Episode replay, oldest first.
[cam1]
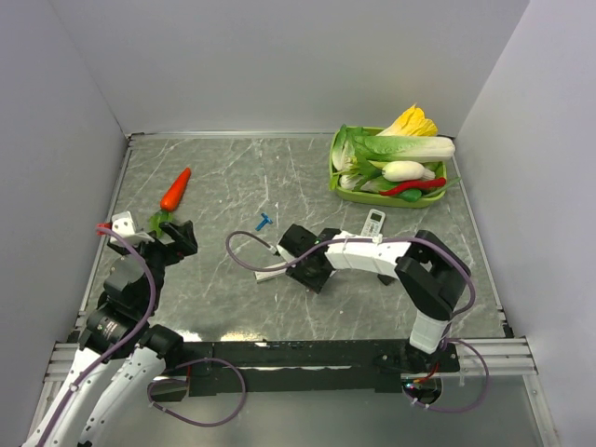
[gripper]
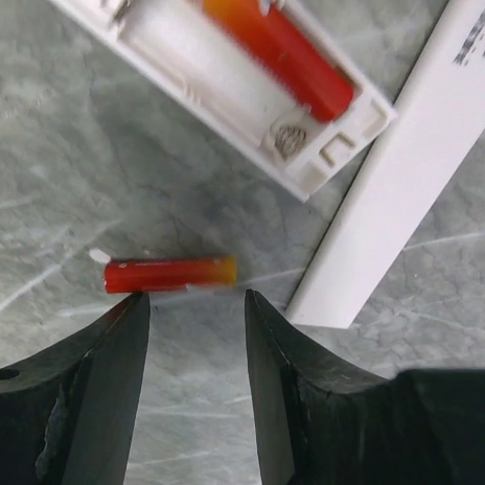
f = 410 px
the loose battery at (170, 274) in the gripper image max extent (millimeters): 44
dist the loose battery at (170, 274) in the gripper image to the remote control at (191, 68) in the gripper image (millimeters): 69
